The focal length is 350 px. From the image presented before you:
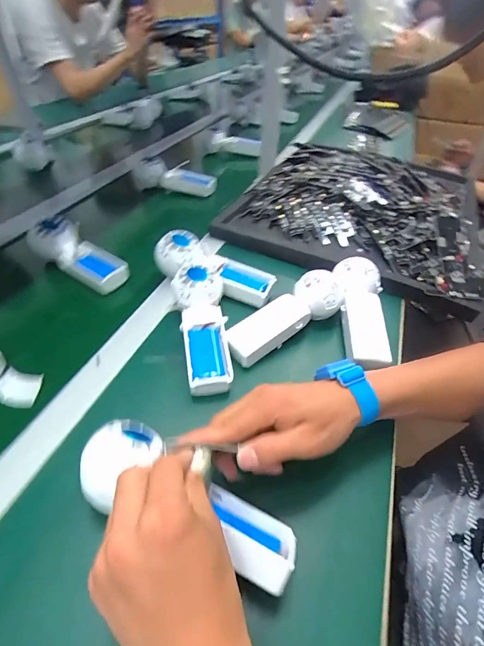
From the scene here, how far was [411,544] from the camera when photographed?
325 millimetres

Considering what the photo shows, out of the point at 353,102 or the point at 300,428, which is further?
the point at 353,102

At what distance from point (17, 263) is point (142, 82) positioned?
4.091ft

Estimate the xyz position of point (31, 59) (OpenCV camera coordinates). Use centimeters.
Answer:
(-73.5, -91.7, 121.6)

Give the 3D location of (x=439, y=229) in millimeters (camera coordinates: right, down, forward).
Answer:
(312, -147, 552)

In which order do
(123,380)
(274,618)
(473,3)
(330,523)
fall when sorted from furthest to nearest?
1. (473,3)
2. (123,380)
3. (330,523)
4. (274,618)

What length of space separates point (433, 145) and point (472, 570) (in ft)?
4.242

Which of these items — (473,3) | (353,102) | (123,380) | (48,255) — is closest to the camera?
(123,380)

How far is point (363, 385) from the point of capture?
303 mm

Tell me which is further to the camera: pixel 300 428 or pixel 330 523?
pixel 330 523

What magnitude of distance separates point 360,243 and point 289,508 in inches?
17.17

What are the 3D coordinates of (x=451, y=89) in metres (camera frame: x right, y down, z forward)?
(0.869, -0.969, 1.448)

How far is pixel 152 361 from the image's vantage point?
404 millimetres

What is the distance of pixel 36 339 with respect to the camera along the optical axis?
26.02 inches

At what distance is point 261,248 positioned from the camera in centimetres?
56.9

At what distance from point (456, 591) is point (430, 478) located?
0.453 ft

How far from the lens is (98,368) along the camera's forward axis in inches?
15.42

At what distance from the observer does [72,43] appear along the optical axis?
128.1 cm

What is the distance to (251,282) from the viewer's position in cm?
50.2

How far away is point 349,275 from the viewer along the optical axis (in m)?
0.479

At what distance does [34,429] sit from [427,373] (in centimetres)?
38.5

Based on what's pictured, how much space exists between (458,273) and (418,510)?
34.9 centimetres

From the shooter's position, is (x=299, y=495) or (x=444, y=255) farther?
(x=444, y=255)
